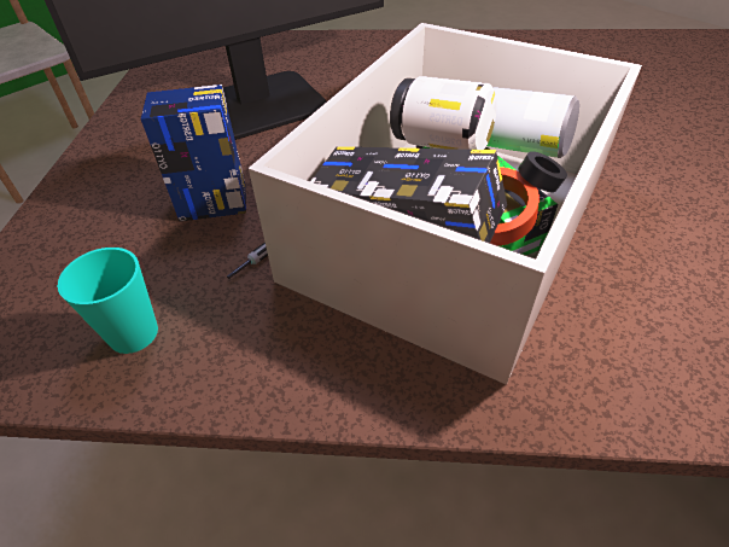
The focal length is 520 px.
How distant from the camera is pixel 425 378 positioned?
0.55m

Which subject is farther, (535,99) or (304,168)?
(535,99)

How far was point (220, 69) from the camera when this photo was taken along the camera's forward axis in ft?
3.43

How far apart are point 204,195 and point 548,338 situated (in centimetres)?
47.4

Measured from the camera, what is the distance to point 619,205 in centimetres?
72.8

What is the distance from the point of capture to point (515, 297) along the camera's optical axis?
0.45 m

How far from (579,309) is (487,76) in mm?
361

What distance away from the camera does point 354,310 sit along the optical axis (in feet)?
1.95

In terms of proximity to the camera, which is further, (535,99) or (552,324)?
(535,99)

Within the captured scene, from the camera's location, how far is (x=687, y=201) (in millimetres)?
732

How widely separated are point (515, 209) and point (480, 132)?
9.9cm

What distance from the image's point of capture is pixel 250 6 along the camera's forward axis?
2.687ft

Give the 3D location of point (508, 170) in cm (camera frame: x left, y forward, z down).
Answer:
(-16.5, 59.8, -11.7)

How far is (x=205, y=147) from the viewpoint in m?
0.65

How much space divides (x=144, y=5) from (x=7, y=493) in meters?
1.17

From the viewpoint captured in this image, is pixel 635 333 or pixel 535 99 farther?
pixel 535 99

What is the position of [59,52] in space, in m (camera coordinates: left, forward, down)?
(1.083, 1.838, -0.784)
